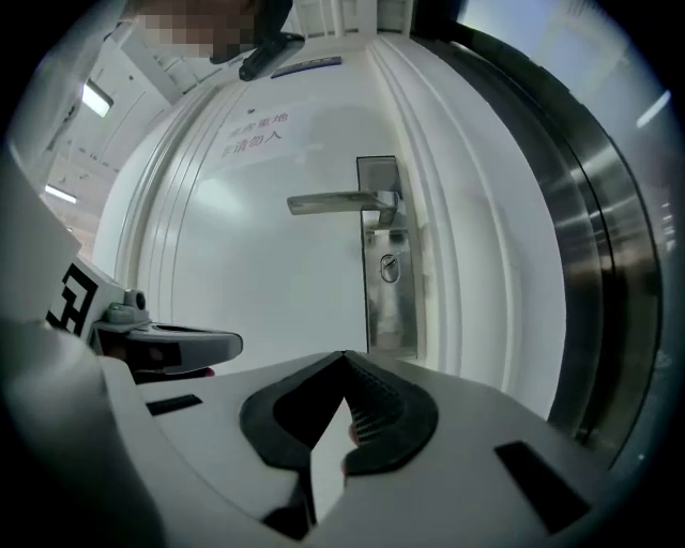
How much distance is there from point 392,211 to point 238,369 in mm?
341

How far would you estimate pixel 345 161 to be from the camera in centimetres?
25.7

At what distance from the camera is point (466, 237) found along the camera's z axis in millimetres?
177

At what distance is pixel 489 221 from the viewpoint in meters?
0.165

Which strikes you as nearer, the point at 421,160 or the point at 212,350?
the point at 212,350

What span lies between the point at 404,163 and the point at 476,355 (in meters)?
0.312

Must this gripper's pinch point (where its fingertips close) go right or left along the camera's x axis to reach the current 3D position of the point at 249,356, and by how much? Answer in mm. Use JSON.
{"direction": "left", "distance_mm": 147}

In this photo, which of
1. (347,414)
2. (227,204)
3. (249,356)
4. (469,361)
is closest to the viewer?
(469,361)

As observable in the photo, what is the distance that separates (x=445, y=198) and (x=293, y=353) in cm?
31.2

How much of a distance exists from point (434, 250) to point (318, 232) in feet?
0.545

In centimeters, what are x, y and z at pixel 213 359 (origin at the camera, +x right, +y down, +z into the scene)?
(-10.8, 7.2, 10.2)

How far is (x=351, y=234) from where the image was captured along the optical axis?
0.235 metres

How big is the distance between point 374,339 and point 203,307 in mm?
307

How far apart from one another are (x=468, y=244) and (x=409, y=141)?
0.648ft

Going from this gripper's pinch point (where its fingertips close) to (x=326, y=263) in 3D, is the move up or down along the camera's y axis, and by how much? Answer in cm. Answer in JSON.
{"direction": "up", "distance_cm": 6.6}

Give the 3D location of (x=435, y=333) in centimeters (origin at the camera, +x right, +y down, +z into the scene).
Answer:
(11.4, 7.7, 18.0)

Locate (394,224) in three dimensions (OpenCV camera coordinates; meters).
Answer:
(0.070, -0.068, 0.216)

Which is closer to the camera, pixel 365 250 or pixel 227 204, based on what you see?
pixel 365 250

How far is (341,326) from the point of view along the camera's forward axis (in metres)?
0.218

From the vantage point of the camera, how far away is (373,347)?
205mm

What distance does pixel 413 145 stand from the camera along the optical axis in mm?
216

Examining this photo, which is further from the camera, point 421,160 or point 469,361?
point 421,160

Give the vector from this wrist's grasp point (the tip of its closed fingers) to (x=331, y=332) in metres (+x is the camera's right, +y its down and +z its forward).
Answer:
(-0.011, 0.031, 0.112)

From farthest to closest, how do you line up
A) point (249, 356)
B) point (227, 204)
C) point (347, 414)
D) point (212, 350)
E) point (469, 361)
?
point (227, 204) > point (249, 356) > point (347, 414) > point (469, 361) > point (212, 350)

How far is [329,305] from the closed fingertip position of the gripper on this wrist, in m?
0.119

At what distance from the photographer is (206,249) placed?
0.856 ft

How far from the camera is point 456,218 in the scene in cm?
18.4
